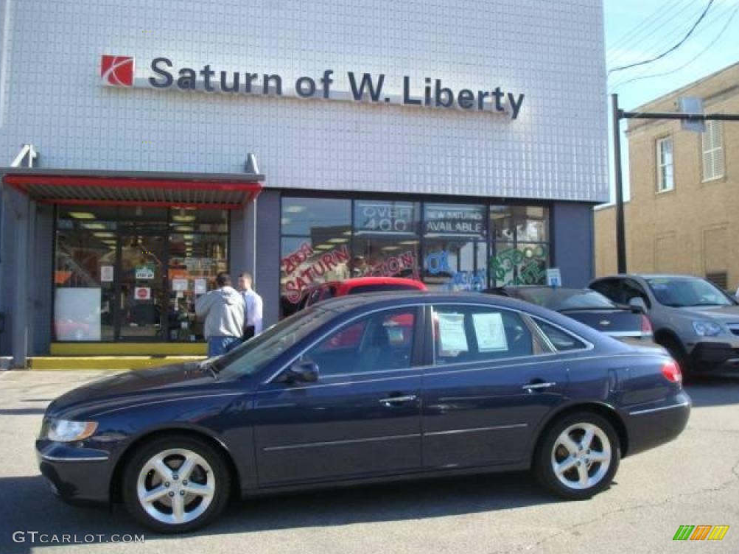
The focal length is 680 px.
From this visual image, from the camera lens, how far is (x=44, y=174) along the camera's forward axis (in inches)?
426

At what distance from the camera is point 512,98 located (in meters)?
14.5

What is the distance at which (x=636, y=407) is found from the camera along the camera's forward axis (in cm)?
501

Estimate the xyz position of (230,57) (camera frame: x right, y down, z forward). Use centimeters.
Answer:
(-272, -431, 1341)

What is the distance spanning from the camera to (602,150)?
15.2m

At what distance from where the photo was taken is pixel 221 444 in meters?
4.28

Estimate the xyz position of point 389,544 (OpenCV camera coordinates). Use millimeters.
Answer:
(120, 1615, 4109)

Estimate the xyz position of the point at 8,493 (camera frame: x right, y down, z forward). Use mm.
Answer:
(-2698, 1622, 5104)

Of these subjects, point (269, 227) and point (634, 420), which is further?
point (269, 227)

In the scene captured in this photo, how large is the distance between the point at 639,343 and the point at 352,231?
9.00 metres

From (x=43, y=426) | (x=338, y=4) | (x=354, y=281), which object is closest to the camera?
(x=43, y=426)

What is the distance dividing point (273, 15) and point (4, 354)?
27.1ft

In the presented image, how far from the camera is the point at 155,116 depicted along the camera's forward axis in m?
13.1

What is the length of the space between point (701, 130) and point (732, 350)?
780 centimetres

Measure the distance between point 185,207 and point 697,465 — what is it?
1044cm

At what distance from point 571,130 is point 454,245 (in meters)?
3.68

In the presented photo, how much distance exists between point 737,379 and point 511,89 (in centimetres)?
745

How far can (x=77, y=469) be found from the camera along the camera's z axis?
414 centimetres

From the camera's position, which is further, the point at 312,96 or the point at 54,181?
the point at 312,96

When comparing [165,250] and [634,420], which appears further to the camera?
[165,250]

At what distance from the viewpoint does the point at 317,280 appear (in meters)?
13.9

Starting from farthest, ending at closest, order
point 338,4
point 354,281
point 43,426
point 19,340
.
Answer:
1. point 338,4
2. point 19,340
3. point 354,281
4. point 43,426

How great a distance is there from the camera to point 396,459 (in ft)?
14.9
